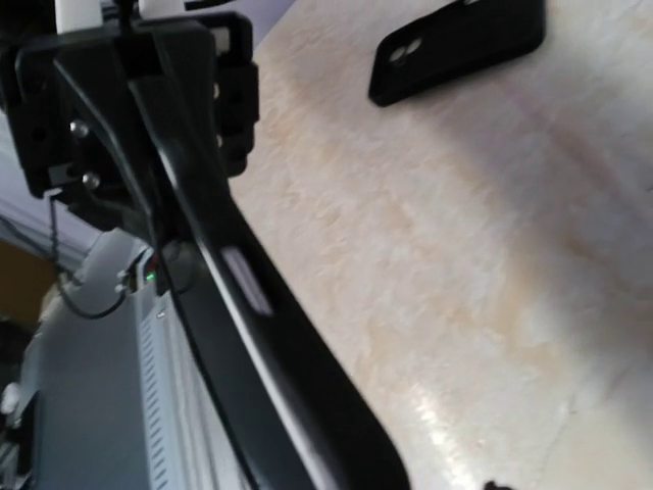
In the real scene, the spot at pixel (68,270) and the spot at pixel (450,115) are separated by 72 cm, point to point.
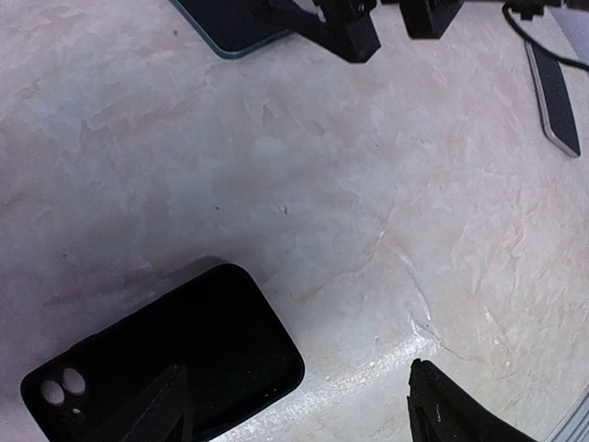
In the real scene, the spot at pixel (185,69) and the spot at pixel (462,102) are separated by 21 cm, point to point.
